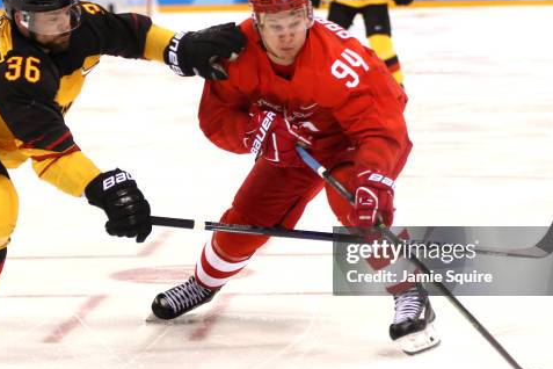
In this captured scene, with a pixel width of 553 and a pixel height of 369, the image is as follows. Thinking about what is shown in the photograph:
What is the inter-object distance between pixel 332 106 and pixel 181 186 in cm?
403

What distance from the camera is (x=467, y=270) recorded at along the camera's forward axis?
22.0ft

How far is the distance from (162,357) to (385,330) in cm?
65

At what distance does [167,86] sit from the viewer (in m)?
15.8

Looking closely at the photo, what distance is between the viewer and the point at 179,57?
608cm

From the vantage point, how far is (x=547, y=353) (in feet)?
18.4

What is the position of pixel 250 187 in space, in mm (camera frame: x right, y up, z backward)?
(-66, -7, -6172)

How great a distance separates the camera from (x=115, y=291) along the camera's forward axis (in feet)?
22.6

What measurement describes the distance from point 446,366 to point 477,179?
163 inches

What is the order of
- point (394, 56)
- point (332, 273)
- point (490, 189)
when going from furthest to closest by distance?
point (394, 56) → point (490, 189) → point (332, 273)

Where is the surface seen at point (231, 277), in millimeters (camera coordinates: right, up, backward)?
(-127, -263, -6734)

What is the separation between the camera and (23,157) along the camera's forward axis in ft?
20.5

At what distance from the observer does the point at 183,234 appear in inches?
322

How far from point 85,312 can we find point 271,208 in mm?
679

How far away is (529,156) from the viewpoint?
34.5ft

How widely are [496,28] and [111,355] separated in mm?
16822

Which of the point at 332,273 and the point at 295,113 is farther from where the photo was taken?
the point at 332,273

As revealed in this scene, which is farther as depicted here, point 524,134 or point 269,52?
point 524,134

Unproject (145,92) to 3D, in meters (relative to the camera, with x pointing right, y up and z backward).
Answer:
(-0.84, 0.59, -15.32)

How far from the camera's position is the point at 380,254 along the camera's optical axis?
227 inches

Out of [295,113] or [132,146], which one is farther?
[132,146]

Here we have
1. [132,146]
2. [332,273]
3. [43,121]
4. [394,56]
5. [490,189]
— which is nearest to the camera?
[43,121]

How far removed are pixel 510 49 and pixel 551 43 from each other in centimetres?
70
